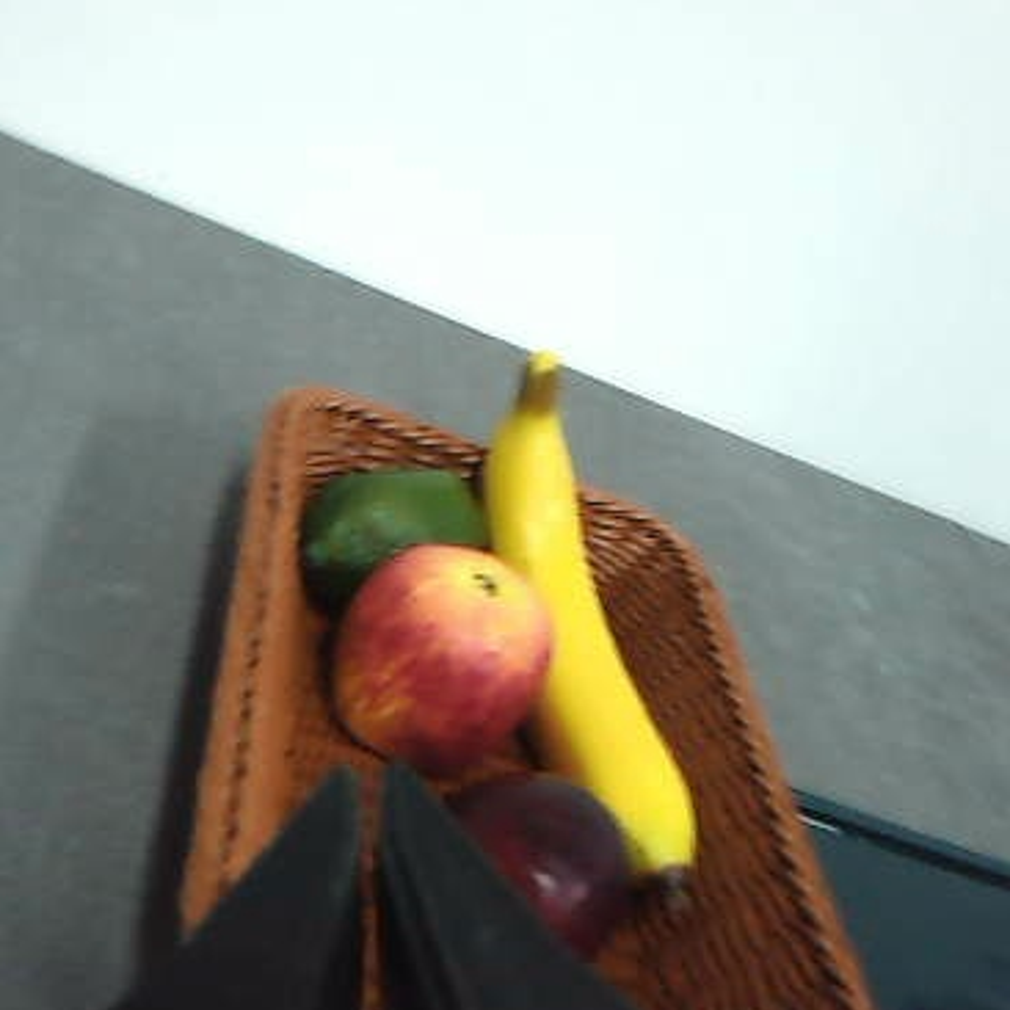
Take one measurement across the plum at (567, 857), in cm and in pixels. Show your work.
Actual span ≈ 4.9 cm
Edges: (497, 778), (622, 919)
Span in pixels = √((622 - 497)² + (919 - 778)²) = 188 px
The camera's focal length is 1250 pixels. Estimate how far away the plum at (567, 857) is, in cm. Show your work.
Distance from the camera = focal length × actual span / span in pixels = 1250 × 4.9 / 188 = 32.6 cm
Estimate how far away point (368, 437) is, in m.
0.50
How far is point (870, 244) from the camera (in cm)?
76.2
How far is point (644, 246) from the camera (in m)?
0.76
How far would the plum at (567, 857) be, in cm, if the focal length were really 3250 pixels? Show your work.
Distance from the camera = focal length × actual span / span in pixels = 3250 × 4.9 / 188 = 84.7 cm
